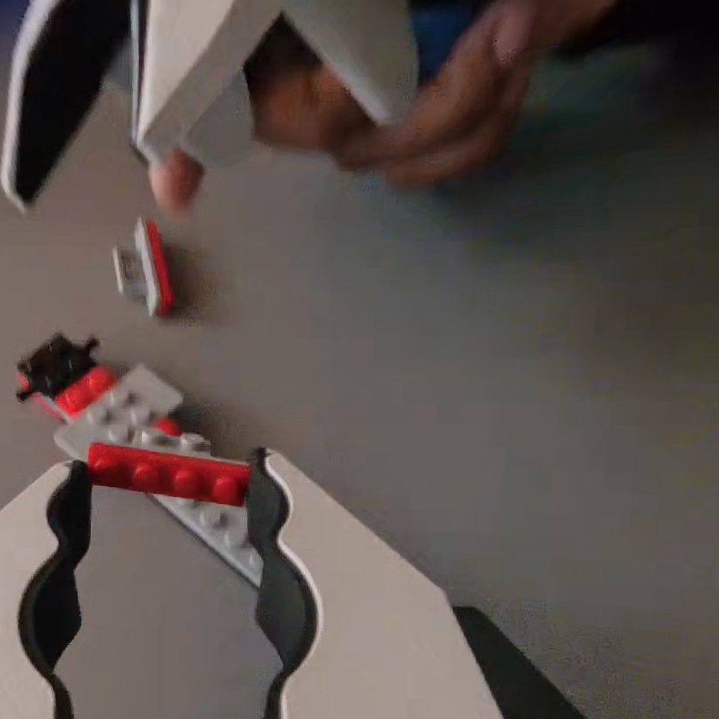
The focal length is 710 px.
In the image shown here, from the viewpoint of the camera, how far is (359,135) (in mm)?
218

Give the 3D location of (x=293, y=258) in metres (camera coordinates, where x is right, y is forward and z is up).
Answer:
(-0.023, 0.238, 0.029)

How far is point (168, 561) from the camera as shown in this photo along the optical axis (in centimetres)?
16.4

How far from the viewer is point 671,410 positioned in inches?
9.09

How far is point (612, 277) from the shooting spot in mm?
260

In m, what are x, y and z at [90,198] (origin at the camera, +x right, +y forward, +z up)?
(-0.089, 0.237, 0.052)

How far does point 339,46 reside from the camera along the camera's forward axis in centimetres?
15.1

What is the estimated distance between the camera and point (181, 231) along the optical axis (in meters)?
0.236

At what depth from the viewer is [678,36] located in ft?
1.147

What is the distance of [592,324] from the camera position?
0.246 m

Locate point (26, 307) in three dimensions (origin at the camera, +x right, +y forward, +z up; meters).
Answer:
(-0.099, 0.204, 0.017)

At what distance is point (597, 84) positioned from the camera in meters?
0.322
